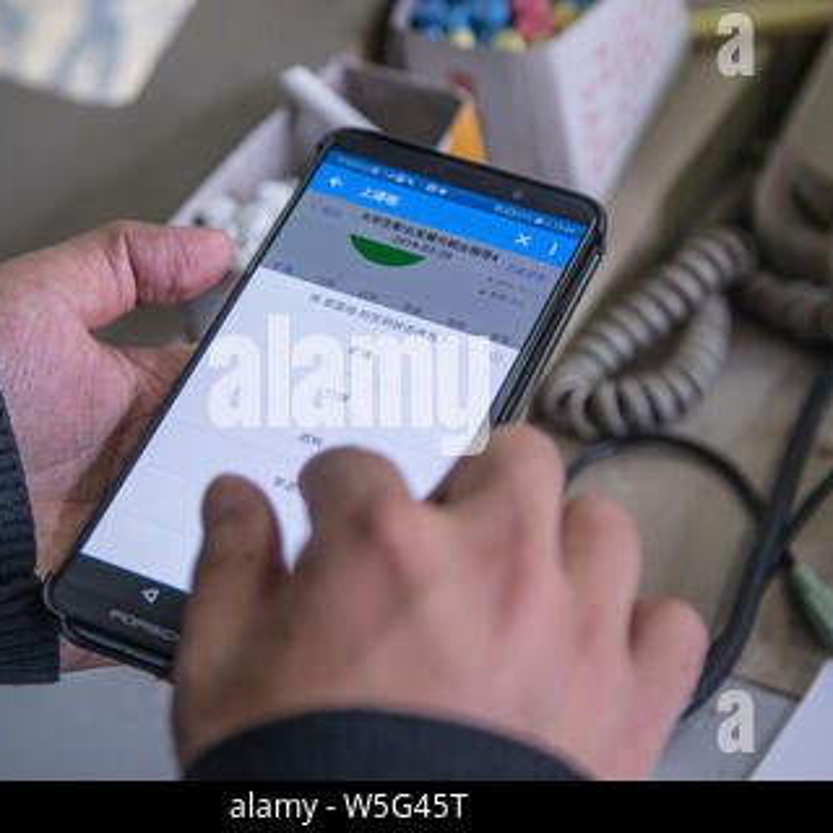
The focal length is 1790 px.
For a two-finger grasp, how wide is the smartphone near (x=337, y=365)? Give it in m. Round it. 0.07 m.
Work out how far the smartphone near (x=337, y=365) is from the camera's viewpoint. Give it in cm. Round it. 44 cm.
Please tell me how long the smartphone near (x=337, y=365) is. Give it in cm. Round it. 16 cm.
